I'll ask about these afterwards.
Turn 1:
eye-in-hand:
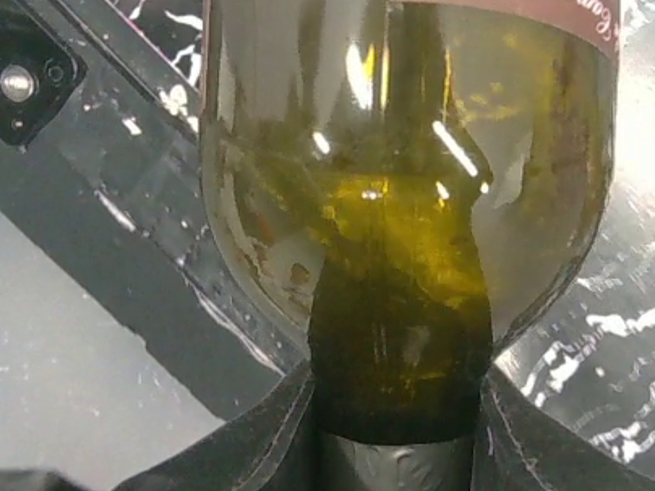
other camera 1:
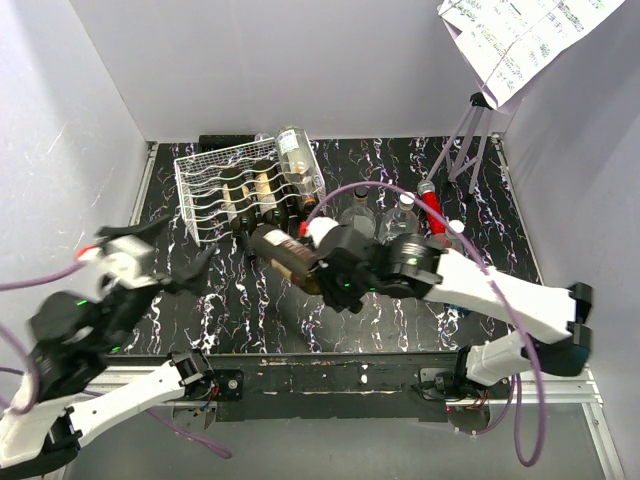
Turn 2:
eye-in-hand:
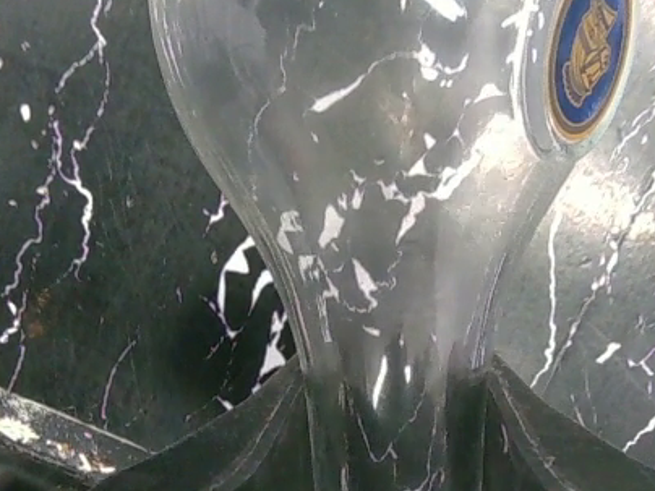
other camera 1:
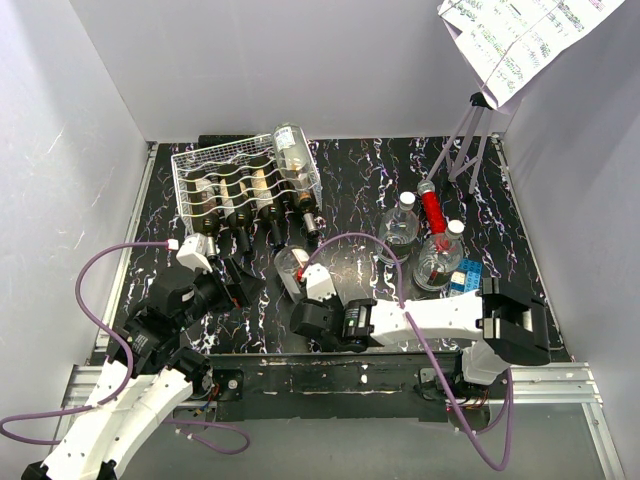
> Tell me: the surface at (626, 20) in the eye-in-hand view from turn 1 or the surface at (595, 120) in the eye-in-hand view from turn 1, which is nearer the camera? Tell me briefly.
The surface at (595, 120) in the eye-in-hand view from turn 1.
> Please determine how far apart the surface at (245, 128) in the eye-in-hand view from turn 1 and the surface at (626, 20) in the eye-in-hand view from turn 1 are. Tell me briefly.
roughly 0.29 m
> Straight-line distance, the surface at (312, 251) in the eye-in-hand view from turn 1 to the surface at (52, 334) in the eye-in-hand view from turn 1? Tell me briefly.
Just about 0.38 m.
